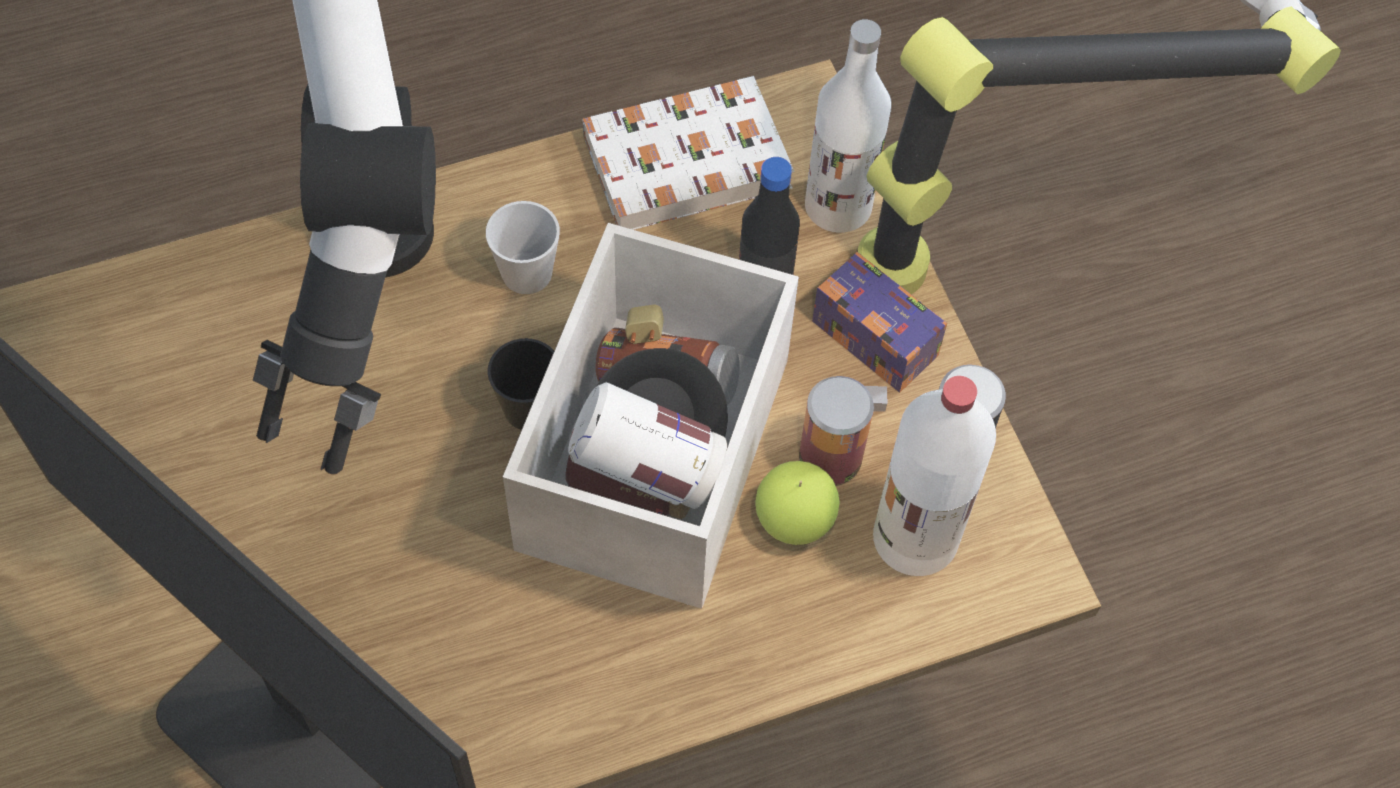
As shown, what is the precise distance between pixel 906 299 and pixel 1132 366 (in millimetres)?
1067

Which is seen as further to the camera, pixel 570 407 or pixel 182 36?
pixel 182 36

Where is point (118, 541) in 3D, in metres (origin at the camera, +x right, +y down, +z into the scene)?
(-0.530, 0.134, 1.728)

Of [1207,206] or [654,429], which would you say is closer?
[654,429]

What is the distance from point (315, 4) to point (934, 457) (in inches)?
26.23

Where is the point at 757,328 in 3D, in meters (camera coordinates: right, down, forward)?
(0.060, -0.068, 1.976)

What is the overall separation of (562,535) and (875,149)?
20.78 inches

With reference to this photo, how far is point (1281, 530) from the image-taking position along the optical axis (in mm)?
2826

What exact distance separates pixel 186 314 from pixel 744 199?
0.62m

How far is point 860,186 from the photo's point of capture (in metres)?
2.04

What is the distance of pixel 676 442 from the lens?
1.76 metres

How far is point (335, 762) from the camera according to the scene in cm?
180.1

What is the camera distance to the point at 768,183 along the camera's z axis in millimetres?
1872

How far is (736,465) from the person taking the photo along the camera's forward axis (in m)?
1.82

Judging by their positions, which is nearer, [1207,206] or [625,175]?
[625,175]

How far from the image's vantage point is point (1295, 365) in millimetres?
2963

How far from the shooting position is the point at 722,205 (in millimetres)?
2127
